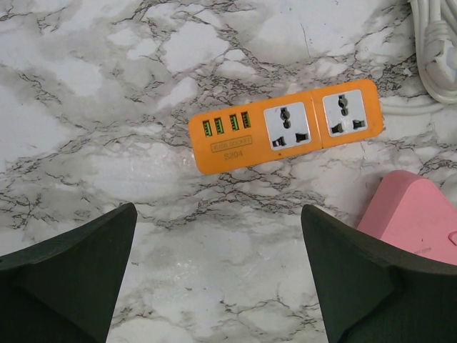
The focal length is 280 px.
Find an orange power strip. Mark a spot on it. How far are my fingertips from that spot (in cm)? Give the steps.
Where the fingertips would meet: pixel (218, 210), depth ≈ 14.9 cm
Orange power strip: pixel (246, 135), depth ≈ 22.4 cm
Forward = object depth - fingertip depth = 22.4 - 14.9 = 7.5 cm
Right of the fingertips ≈ 1.9 cm
Down from the fingertips ≈ -5.0 cm
Total distance = √(forward² + right² + down²) = √(7.5² + 1.9² + (-5.0)²) = 9.2 cm
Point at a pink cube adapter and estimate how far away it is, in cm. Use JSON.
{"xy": [410, 214], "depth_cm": 22.1}
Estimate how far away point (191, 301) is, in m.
0.26
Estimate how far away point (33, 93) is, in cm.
24.1
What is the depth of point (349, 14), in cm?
25.7
